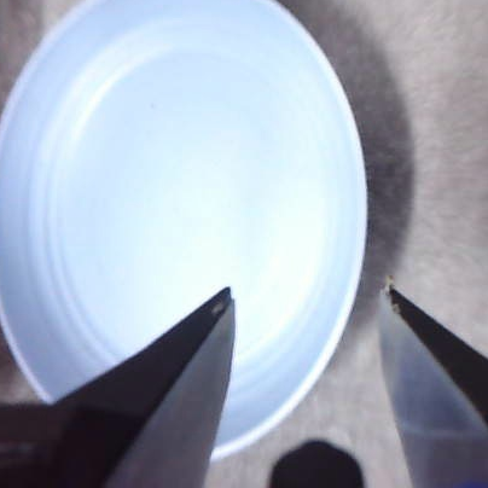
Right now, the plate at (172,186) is 0.141 m from the gripper tips.
